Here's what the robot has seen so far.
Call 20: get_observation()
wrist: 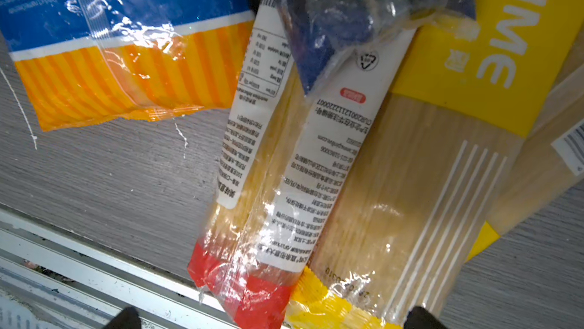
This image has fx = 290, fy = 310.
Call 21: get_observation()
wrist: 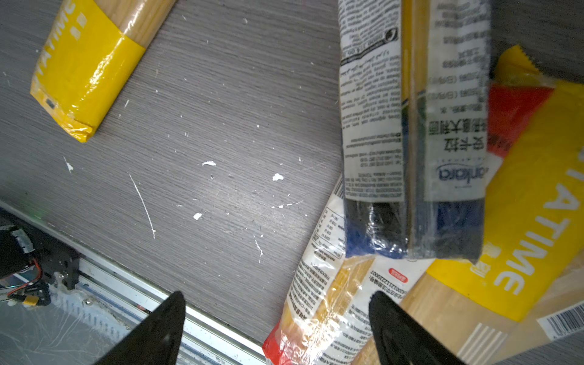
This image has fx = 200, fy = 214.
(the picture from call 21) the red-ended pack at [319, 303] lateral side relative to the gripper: Right
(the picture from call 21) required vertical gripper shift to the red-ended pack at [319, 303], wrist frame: Down 66 mm
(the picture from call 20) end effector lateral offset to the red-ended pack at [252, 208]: Left 11 mm
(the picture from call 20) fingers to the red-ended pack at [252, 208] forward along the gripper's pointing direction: 67 mm
